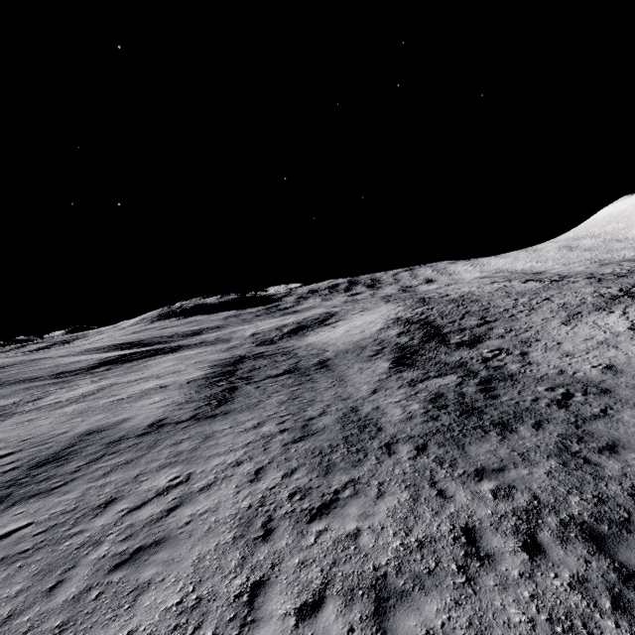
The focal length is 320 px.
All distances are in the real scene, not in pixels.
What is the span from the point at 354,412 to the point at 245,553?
25.7ft

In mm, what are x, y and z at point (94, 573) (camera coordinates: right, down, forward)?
(-4492, 5172, 6402)

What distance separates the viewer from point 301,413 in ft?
46.5

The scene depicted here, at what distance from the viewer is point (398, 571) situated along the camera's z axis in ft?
18.2

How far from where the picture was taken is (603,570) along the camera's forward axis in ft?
16.9

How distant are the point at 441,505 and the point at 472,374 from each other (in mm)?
12012

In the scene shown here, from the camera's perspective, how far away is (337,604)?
16.7 feet

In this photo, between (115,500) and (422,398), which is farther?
(422,398)

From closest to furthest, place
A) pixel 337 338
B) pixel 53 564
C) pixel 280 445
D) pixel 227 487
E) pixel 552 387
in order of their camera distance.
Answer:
pixel 53 564 < pixel 227 487 < pixel 280 445 < pixel 552 387 < pixel 337 338

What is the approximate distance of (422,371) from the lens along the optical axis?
1912cm

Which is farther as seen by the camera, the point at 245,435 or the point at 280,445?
the point at 245,435

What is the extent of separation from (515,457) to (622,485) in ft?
6.99

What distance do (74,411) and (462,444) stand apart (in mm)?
21182

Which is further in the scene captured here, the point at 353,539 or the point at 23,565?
the point at 23,565

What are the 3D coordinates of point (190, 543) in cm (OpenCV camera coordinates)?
(-278, 492, 691)

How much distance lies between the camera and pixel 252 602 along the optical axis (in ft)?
17.4

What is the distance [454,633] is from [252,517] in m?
4.61

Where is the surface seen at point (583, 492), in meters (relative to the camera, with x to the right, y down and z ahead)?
(5.90, 3.88, 7.03)

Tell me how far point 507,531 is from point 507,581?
1200 millimetres

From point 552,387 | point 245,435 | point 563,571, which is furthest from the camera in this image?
point 552,387

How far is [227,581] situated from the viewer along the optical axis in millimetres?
5793

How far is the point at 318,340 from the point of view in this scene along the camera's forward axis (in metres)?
34.6

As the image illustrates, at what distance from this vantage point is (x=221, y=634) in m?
4.85
